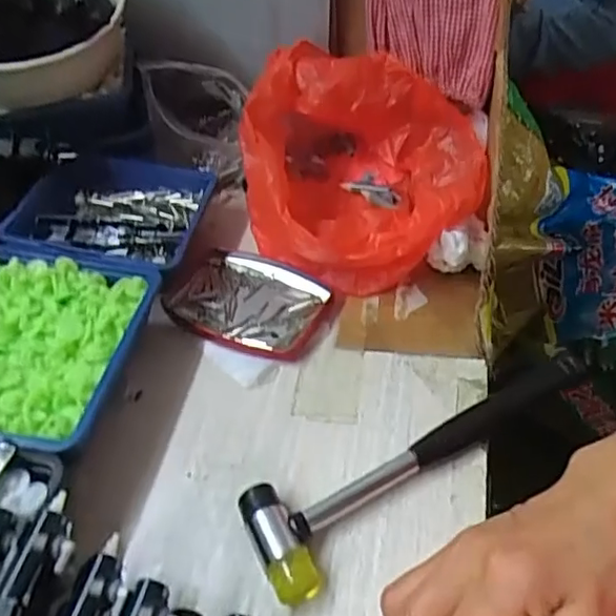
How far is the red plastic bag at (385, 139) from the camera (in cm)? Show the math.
Edges: (367, 53), (367, 296)
Physical span across the line of sight ≈ 20.3 cm
Apparent span = 296 − 53 = 243 px
Focal length ≈ 610 px
Distance from the camera = focal length × physical span / apparent span = 610 × 20.3 / 243 = 51.0 cm
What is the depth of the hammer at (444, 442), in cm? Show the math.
Edges: (244, 522), (585, 375)
Physical span across the line of sight ≈ 22.7 cm
Apparent span = √((585 − 244)² + (522 − 375)²) = 371 px
Distance from the camera = focal length × physical span / apparent span = 610 × 22.7 / 371 = 37.3 cm
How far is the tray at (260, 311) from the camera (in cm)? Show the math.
Edges: (166, 294), (307, 350)
Physical span across the line of sight ≈ 11.8 cm
Apparent span = √((307 − 166)² + (350 − 294)²) = 152 px
Distance from the camera = focal length × physical span / apparent span = 610 × 11.8 / 152 = 47.4 cm
